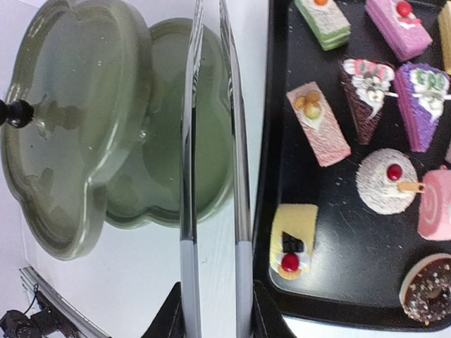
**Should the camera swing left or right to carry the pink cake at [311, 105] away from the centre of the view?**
Left

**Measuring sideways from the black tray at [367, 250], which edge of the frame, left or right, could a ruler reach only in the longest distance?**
Left

